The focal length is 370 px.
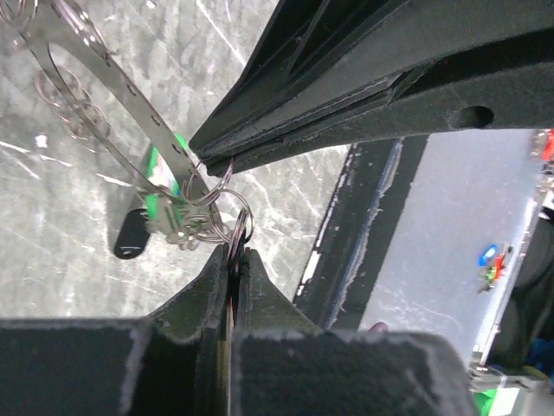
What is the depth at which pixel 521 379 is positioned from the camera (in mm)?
856

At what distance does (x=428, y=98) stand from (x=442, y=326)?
593 mm

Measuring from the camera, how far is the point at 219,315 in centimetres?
8.2

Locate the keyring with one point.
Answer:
(201, 199)

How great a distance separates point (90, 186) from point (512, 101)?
0.762ft

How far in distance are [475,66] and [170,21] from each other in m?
0.221

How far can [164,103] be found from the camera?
25.7 cm

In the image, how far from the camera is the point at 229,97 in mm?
123

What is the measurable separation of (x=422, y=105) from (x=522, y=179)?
2.255ft

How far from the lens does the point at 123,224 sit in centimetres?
25.7

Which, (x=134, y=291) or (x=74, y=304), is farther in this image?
(x=134, y=291)

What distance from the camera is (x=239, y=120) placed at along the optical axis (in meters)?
0.111

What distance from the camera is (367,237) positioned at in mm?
425

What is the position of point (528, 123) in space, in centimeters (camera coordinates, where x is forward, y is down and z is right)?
(8.9, -2.0, 5.8)

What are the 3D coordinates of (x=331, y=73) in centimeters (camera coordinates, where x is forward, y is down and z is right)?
(9.3, -3.3, 1.3)

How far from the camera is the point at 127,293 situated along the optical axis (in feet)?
0.887

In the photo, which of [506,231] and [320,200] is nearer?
[320,200]

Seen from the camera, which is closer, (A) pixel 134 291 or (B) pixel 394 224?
(A) pixel 134 291
